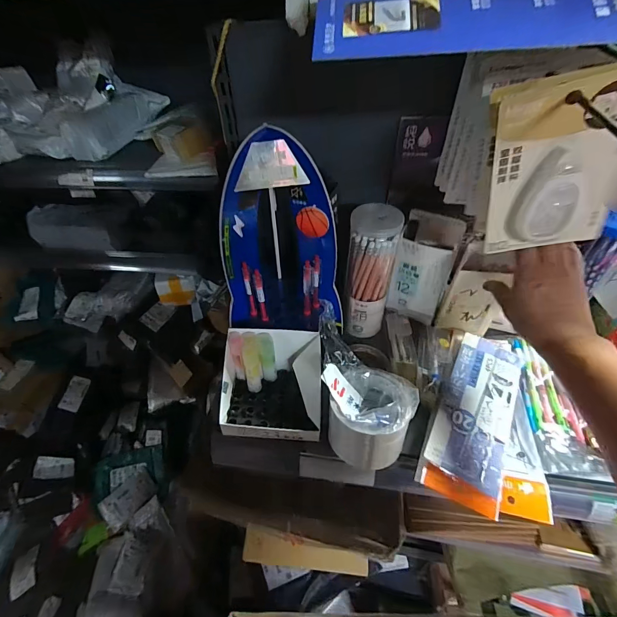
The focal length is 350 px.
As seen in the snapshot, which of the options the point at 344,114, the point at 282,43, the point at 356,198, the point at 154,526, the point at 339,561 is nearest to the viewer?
the point at 282,43

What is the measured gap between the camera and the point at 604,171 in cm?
32.8

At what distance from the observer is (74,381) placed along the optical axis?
1.396 m

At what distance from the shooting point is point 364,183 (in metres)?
0.492

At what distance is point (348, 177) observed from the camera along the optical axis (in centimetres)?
49.1

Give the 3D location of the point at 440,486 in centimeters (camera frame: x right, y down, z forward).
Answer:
(14.5, 19.9, 41.4)

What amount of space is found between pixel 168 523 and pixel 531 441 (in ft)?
3.994

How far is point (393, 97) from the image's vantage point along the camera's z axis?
0.430 m

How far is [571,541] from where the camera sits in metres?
0.569

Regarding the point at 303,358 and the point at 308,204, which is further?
the point at 303,358

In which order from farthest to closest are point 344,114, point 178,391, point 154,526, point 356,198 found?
point 178,391 → point 154,526 → point 356,198 → point 344,114

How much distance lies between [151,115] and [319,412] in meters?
0.885

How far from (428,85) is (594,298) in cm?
40.1

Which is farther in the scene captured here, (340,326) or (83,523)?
(83,523)

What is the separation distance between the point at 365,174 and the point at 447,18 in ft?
0.740

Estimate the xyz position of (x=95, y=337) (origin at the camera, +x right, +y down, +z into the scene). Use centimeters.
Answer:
(-77.0, 10.2, 119.2)

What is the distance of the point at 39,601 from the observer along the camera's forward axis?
1099 mm

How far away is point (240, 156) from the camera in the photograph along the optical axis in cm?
37.0

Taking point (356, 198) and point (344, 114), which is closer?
point (344, 114)

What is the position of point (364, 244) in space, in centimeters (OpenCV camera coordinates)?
(7.0, -8.4, 45.7)

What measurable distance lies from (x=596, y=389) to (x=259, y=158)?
0.387 m

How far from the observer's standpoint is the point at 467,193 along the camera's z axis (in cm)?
43.8

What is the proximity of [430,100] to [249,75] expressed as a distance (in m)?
0.224
